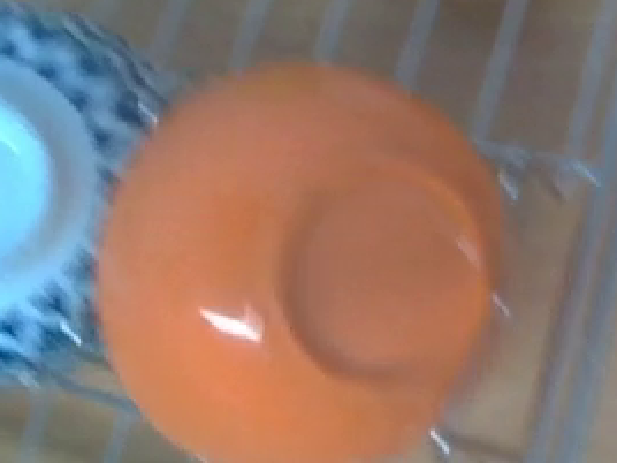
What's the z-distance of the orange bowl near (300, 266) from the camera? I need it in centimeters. 20.6cm
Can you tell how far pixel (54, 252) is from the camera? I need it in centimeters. 24.1cm
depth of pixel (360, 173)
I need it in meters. 0.212m
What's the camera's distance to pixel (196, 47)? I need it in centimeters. 35.8cm
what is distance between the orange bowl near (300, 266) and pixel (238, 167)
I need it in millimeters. 32mm
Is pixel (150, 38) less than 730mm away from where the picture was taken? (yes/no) yes
